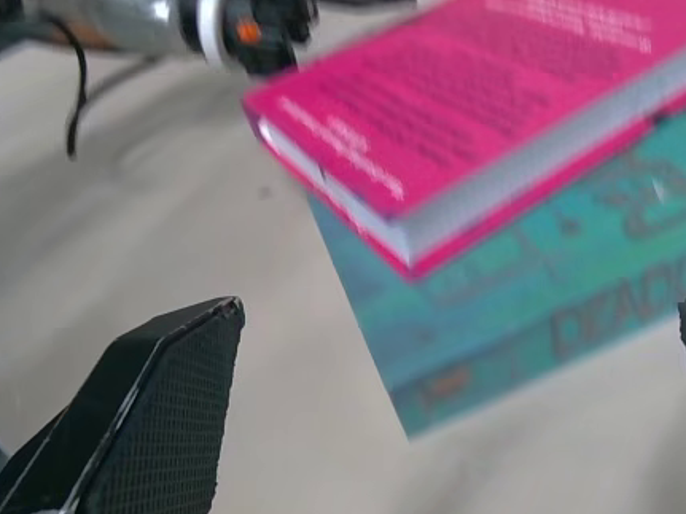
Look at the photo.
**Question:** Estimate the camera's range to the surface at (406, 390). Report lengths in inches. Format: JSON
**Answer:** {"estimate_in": 8.4}

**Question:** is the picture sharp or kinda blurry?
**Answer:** kinda blurry

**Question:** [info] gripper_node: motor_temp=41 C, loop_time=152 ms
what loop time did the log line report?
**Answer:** 152 ms

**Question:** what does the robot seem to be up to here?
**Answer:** probably handling books

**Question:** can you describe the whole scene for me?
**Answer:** a bright pink book sits over a flat teal item with large lettering, above a pale surface. a black gripper finger with a textured pad is at the lower left, and part of some silver and black equipment with a dark cable shows at the top left.

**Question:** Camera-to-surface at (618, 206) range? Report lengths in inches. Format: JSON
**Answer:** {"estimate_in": 9.4}

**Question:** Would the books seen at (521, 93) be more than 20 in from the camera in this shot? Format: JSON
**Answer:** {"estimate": false}

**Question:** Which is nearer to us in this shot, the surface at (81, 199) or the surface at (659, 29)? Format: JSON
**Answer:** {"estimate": "surface at (659, 29)"}

